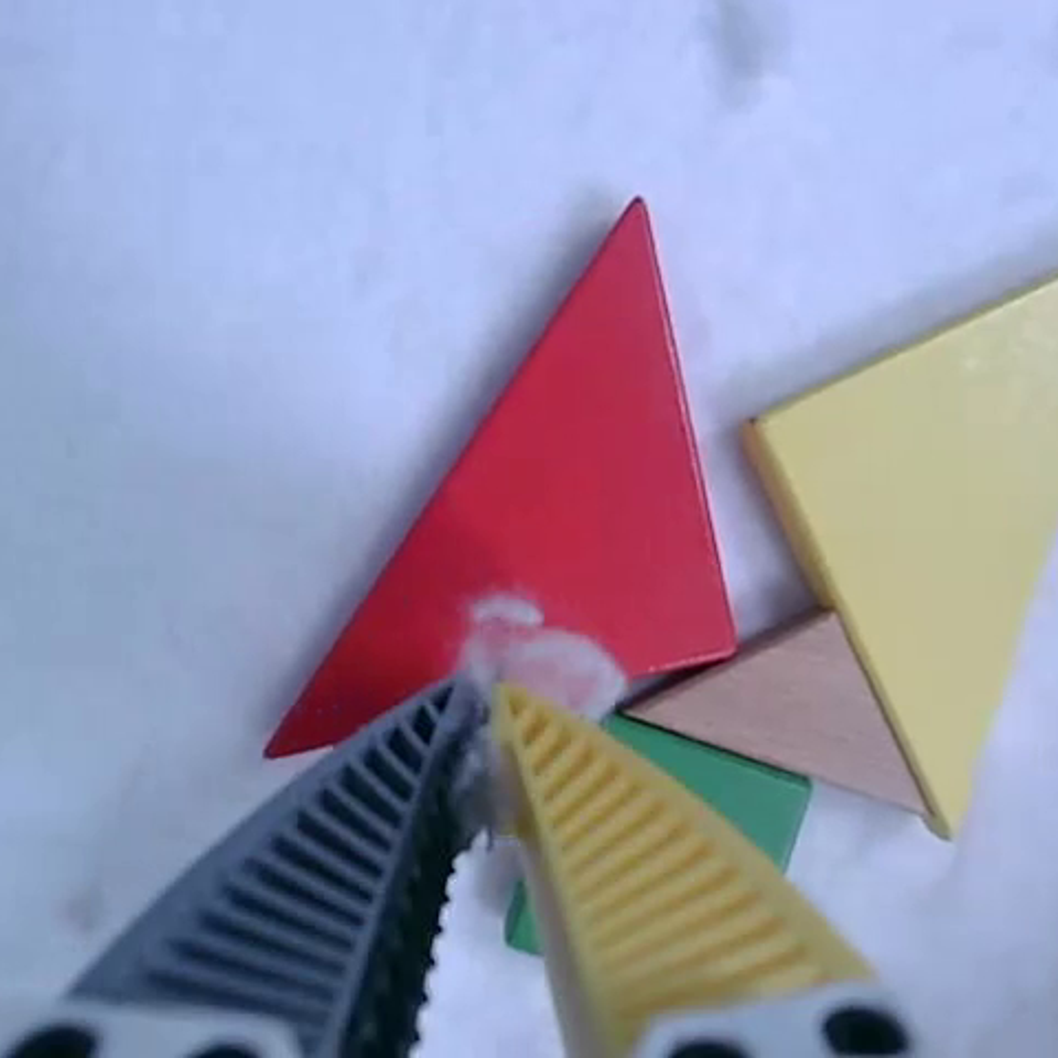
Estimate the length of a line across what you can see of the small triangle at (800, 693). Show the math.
True size ≈ 2.3 cm
Edge pixels: (776, 765), (829, 611)
Apparent size = √((829 − 776)² + (765 − 611)²) = 163 px
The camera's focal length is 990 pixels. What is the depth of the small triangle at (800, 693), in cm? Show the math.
Distance from the camera = focal length × true size / apparent size = 990 × 2.3 / 163 = 14.0 cm
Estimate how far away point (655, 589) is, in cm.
14.0
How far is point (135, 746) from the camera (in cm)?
14.3
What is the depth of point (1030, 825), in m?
0.153
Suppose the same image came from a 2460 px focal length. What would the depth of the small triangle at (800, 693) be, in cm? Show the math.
Distance from the camera = focal length × true size / apparent size = 2460 × 2.3 / 163 = 34.7 cm
